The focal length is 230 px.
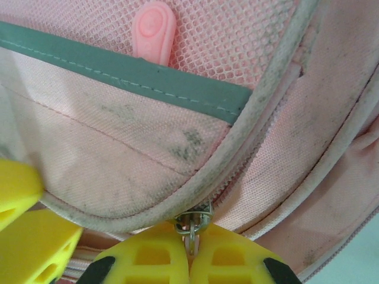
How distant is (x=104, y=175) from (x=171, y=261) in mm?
36

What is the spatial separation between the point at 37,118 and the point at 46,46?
2.7 centimetres

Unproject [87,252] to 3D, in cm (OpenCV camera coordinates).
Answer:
(-5.9, 6.3, 13.4)

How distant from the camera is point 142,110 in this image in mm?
72

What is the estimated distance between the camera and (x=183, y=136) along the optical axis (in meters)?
0.068

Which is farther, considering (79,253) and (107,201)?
(79,253)

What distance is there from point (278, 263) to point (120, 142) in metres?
0.059

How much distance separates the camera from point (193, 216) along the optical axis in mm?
77

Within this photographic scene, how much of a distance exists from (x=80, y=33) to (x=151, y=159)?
0.170ft

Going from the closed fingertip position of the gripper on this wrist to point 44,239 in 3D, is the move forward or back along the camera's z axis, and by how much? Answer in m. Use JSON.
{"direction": "forward", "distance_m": 0.022}

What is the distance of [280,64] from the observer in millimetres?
59

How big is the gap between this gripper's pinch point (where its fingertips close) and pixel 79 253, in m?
0.081

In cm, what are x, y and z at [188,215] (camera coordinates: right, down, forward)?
(0.0, 2.4, 7.8)

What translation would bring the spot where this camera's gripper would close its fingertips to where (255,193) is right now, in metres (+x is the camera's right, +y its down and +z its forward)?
(0.029, -0.014, 0.012)

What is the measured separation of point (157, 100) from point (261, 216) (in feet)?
0.241

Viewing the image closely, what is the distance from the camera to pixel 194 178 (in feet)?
0.219

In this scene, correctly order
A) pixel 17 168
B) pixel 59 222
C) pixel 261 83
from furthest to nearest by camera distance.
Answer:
pixel 59 222, pixel 17 168, pixel 261 83

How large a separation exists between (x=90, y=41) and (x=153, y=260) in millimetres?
76

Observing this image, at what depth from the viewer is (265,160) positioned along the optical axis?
0.336 ft

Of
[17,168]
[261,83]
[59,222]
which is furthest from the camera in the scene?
[59,222]

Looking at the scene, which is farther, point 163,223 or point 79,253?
point 79,253

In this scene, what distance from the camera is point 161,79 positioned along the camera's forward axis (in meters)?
0.069

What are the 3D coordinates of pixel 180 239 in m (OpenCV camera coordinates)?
(-0.003, 0.031, 0.075)

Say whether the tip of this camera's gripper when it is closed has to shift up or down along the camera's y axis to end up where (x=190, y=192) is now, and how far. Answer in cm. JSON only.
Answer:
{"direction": "up", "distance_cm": 2.2}

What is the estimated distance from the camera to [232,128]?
0.063 m

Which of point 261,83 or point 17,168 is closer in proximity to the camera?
point 261,83

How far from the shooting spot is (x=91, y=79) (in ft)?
0.258
